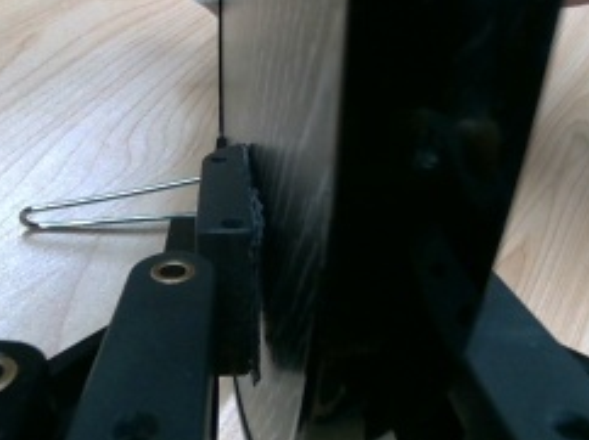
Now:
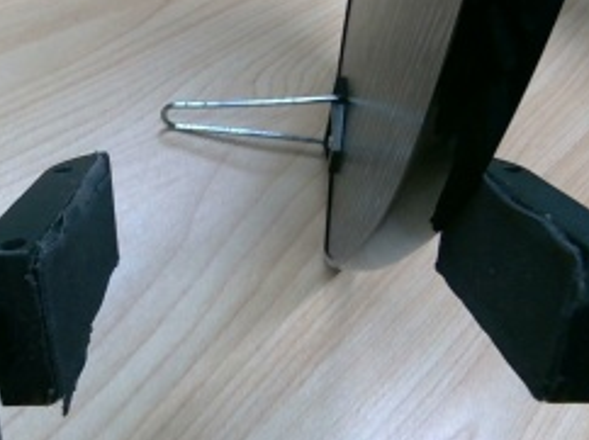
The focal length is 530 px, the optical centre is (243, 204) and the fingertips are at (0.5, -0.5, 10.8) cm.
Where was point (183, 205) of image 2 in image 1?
[49, 315]
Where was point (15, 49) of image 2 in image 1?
out of view
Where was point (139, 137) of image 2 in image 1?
out of view
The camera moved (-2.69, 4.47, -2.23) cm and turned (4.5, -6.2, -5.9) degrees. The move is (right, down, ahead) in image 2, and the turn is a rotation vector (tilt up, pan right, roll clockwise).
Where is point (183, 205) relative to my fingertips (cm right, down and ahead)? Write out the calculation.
In image 1: (49, 315)
Lens distortion: small
Corrected for the turn = (49, 315) rotated by (-4.5, 6.2, 5.9) degrees = (97, 337)
Shift in y = 337 - 205 = 132 px
Pixels from centre = 337 - 204 = 133 px
Depth = (focal length · move down - pixels from centre · move ahead) / shift = (530 · 4.47 - 133 · (-2.23)) / 132 = (2369.1 - (-296.59)) / 132 = 2665.69 / 132 = 20.2 cm
Right of the camera = (x - centre x) · depth / focal length = (183 - 243) · 20.2 / 530 = -2.3 cm
Down from the camera = (y - centre y) · depth / focal length = (205 - 204) · 20.2 / 530 = 0.0 cm
From the fingertips = (right, down, depth) - fingertips = (-2.3, 0.0, 20.2) - (0.5, -0.5, 10.8) = (-2.8, 0.5, 9.4) cm
Between the fingers? no
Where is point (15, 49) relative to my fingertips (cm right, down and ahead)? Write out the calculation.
In image 1: out of view, so can't triangulate
Depth ≈ 23.0 cm
Right of the camera = (x - centre x) · depth / focal length = (15 - 243) · 23.0 / 530 = -9.9 cm
Down from the camera = (y - centre y) · depth / focal length = (49 - 204) · 23.0 / 530 = -6.7 cm
From the fingertips = (right, down, depth) - fingertips = (-9.9, -6.7, 23.0) - (0.5, -0.5, 10.8) = (-10.4, -6.2, 12.2) cm
Between the fingers? no
